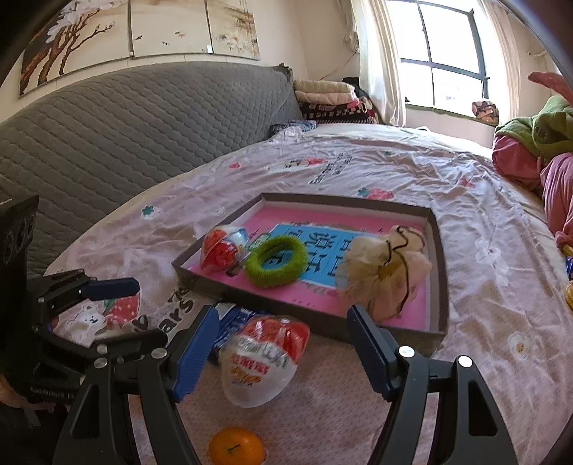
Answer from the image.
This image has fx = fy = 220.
Prompt: How far is point column 148, row 168 to the grey quilted headboard at column 125, row 118, in mm? It may not be in the frame, in which case answer 'absent'.
Response: 234 mm

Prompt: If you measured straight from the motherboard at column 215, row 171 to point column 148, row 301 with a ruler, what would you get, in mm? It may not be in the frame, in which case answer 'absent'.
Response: absent

